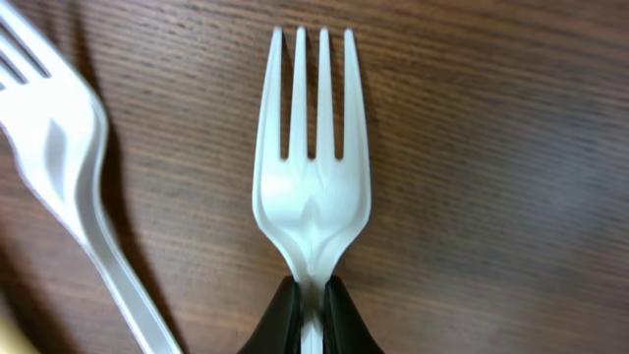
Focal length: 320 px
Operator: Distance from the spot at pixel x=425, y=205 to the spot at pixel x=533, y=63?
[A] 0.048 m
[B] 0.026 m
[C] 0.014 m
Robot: A
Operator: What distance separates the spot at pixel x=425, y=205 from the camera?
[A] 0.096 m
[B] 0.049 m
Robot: A
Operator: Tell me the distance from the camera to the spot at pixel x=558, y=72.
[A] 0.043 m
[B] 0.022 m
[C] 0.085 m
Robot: C
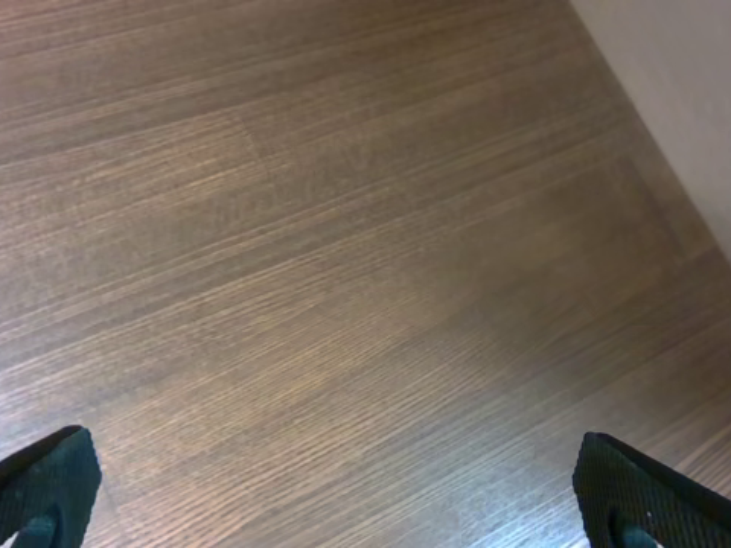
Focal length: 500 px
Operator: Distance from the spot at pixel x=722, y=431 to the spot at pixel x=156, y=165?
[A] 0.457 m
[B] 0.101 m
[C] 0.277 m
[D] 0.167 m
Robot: A
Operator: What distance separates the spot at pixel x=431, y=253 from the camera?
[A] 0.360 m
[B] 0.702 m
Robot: A
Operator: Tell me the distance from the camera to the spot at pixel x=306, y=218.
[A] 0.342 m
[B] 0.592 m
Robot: A
